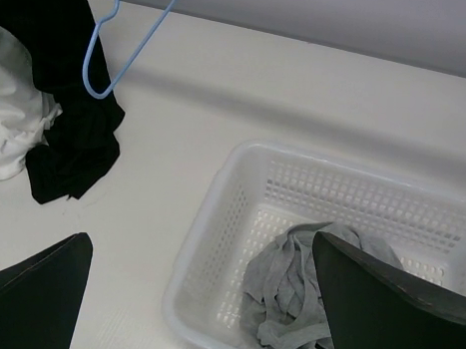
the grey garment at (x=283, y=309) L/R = right
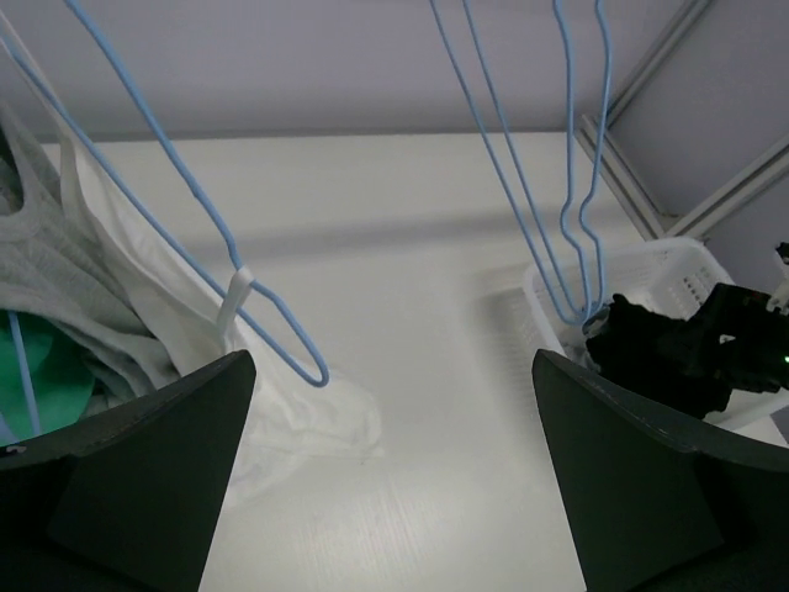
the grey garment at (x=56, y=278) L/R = left
